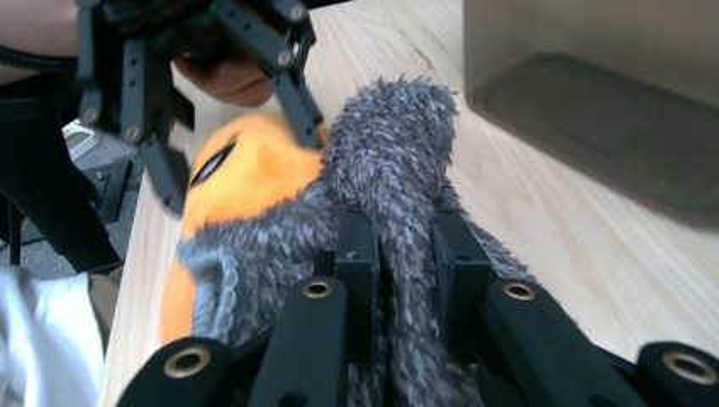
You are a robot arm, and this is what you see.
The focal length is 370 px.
The range from the camera to pixel (73, 307) is 29.1cm.
The range from the camera to pixel (117, 22) is 16.2cm.
The range from the camera to pixel (355, 212) is 8.8cm.
